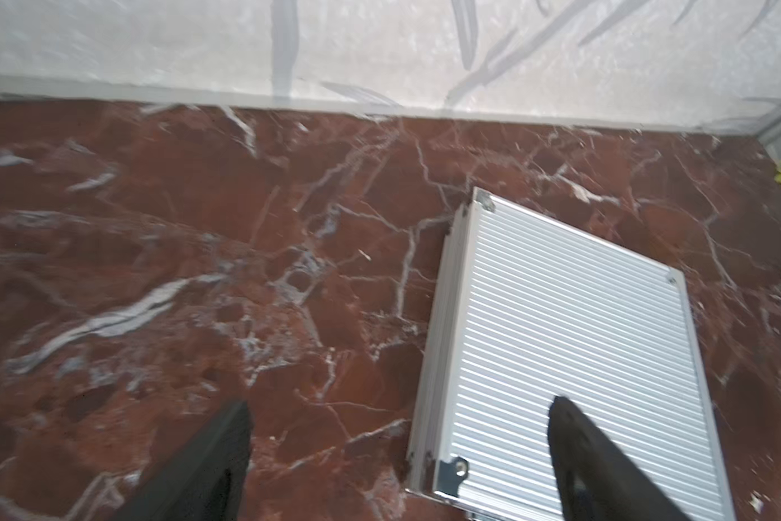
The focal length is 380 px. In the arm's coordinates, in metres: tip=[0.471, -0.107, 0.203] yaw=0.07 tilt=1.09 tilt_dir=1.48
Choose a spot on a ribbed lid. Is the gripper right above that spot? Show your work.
Ribbed lid: pixel (570, 326)
Going straight down, the gripper lands at: (311, 457)
Gap right in the image ~ 0.172 m
Gap up in the image ~ 0.075 m
Image right, in the arm's axes = (cos(yaw), sin(yaw)) = (cos(0.07), sin(0.07)) = (0.998, 0.070)
Image up, in the arm's axes = (-sin(yaw), cos(yaw)) = (-0.070, 0.998)
Move = gap right * image right + gap up * image up = 0.172 * (0.998, 0.070) + 0.075 * (-0.070, 0.998) = (0.166, 0.087) m
New position = tip + move = (0.471, -0.107) + (0.166, 0.087) = (0.637, -0.020) m
Distance to move = sqrt(0.166**2 + 0.087**2) = 0.187 m
Lined up (within 0.02 m)? 0.187 >= 0.02, so no
